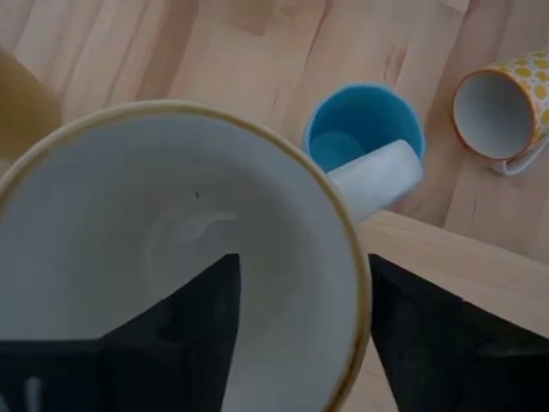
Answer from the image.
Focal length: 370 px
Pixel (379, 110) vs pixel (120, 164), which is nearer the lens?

Pixel (120, 164)

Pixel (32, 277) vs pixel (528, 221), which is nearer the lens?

Pixel (32, 277)

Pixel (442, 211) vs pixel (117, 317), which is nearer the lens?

Pixel (117, 317)

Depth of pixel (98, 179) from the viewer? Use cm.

10.0 cm

